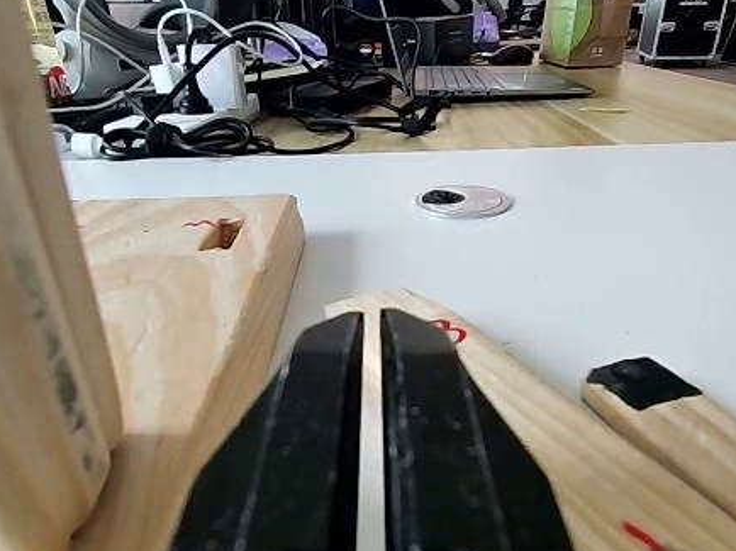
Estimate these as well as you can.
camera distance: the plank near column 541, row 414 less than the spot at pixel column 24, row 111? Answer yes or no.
No
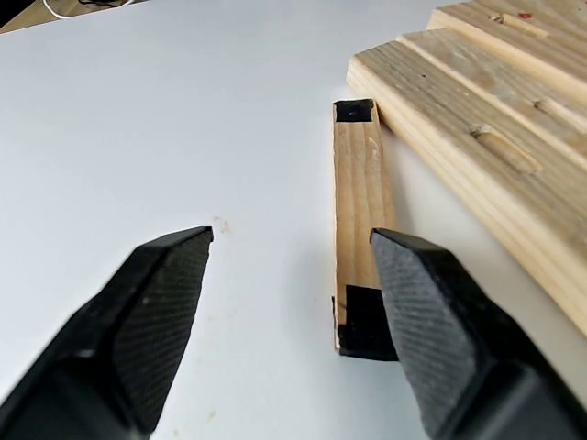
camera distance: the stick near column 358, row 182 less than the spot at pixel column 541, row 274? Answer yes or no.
No
